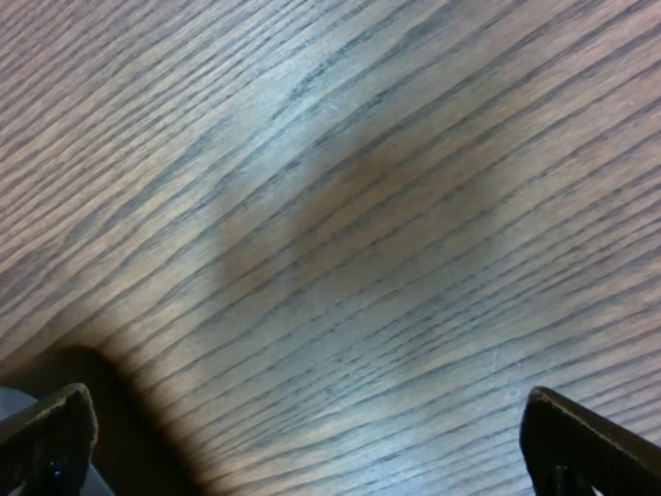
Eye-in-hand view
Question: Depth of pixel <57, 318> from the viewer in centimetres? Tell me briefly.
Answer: I'd estimate 18.2cm.

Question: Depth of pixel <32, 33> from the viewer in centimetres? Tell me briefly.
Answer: I'd estimate 15.4cm.

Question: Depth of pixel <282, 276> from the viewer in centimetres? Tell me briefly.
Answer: I'd estimate 17.2cm.

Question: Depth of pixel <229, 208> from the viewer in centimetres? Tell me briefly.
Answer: I'd estimate 16.7cm.

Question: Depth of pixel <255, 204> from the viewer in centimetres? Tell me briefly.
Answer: I'd estimate 16.6cm.

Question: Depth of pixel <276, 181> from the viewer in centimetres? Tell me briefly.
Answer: I'd estimate 16.3cm.

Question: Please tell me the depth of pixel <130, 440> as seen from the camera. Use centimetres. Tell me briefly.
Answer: The camera is 17.3cm from pixel <130, 440>.

